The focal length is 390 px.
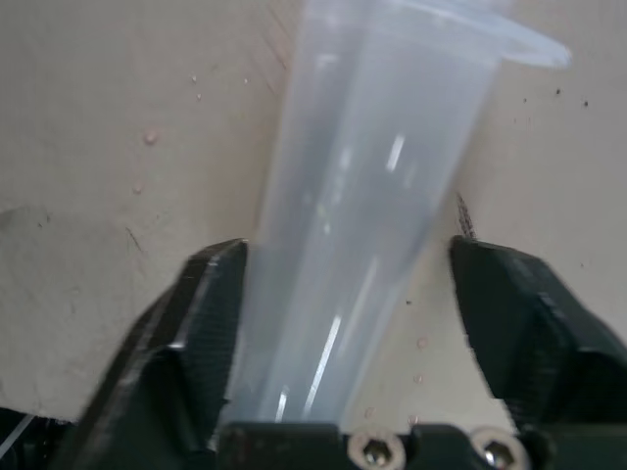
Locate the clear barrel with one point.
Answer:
(371, 214)

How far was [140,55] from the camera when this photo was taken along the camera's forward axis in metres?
0.09

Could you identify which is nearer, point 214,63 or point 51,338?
point 214,63

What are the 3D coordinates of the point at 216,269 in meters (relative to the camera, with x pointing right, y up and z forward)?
(-0.018, -0.007, 0.076)

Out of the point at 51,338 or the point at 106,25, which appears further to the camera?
the point at 51,338

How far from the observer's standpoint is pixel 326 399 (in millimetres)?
105

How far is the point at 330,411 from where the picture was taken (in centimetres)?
10.7

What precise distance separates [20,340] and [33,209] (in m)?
0.05

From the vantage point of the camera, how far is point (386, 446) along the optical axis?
0.06m

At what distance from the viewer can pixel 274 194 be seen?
0.09m

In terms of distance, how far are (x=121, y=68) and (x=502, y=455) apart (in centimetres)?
11.1

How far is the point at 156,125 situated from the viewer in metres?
0.10

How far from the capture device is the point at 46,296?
4.56 inches

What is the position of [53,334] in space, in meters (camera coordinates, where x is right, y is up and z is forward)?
(-0.080, -0.031, 0.120)

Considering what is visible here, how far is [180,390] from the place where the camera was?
0.07m

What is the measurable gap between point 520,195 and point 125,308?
0.12 metres
